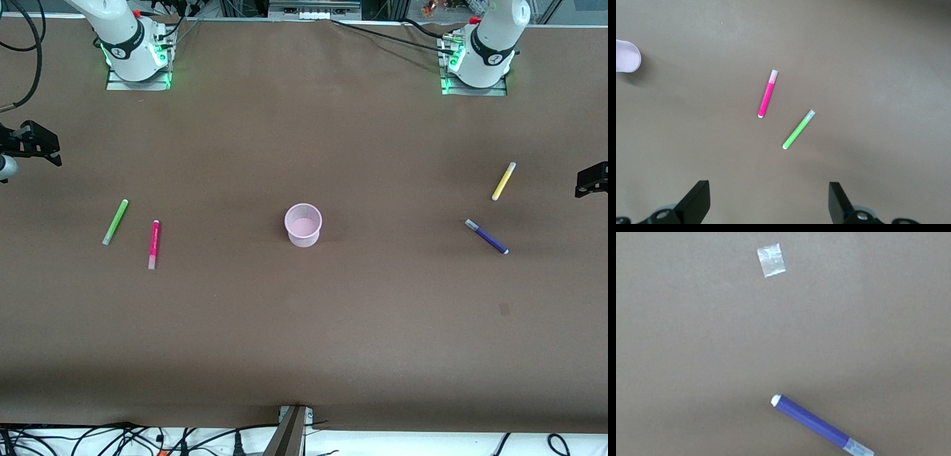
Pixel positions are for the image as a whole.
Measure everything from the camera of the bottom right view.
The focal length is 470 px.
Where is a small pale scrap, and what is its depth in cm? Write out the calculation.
Pixel: (772, 261)
Edge pixels: (767, 245), (776, 274)
Span in pixels = √((776 - 767)² + (274 - 245)²) = 30 px
Real span ≈ 3.1 cm
Depth = focal length × real span / span in pixels = 470 × 3.1 / 30 = 48.6 cm
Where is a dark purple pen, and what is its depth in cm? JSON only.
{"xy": [822, 429], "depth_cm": 53.1}
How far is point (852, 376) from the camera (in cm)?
52.4
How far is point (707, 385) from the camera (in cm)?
52.7
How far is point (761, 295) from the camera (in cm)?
50.5
